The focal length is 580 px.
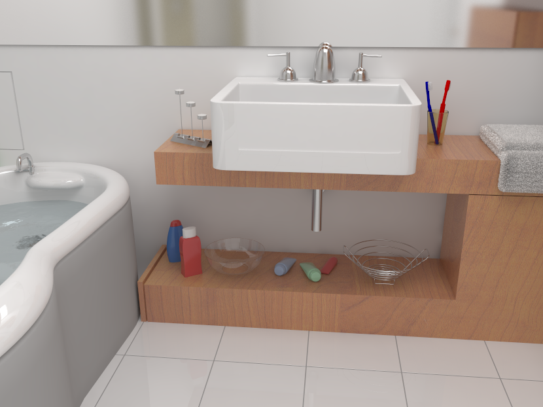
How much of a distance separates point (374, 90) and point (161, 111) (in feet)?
2.85

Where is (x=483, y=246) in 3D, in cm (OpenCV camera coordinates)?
(75, 15, 207)

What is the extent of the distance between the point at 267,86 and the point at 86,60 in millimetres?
767

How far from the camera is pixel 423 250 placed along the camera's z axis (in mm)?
2300

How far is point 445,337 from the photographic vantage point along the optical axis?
2.21 meters

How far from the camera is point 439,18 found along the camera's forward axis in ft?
7.06

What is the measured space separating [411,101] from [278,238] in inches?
37.5

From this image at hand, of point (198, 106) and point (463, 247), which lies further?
point (198, 106)

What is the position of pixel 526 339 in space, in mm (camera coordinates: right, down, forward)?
(959, 514, 2182)

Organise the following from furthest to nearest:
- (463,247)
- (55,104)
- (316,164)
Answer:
(55,104)
(463,247)
(316,164)

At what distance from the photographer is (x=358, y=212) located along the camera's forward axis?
245 centimetres

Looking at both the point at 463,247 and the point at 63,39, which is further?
the point at 63,39

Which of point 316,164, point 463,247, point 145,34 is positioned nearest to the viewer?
point 316,164

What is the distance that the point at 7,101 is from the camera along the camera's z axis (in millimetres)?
2446

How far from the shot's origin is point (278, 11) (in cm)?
220

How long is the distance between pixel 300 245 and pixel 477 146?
2.76ft

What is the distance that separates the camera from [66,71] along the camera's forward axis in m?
2.37

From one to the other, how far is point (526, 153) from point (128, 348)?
1566 mm

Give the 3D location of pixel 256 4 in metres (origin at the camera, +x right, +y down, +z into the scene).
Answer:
(-0.06, -0.75, 2.20)

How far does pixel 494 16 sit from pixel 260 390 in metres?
1.57

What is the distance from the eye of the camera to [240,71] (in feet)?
7.55

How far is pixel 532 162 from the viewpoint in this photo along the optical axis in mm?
1923

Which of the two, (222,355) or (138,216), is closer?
(222,355)
